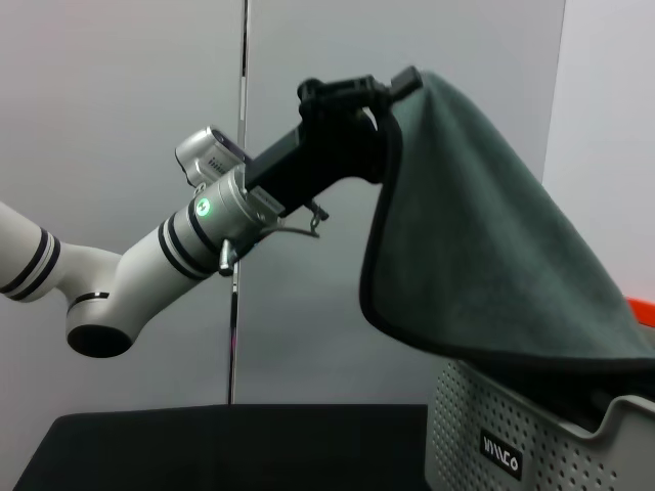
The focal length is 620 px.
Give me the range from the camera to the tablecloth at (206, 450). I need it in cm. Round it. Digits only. 66
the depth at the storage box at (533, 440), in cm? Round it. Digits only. 44
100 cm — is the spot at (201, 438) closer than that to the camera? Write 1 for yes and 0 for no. 1
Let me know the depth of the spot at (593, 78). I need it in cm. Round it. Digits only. 73
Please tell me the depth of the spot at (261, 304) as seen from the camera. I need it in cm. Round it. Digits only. 76
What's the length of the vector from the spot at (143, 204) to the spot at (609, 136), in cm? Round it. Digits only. 53
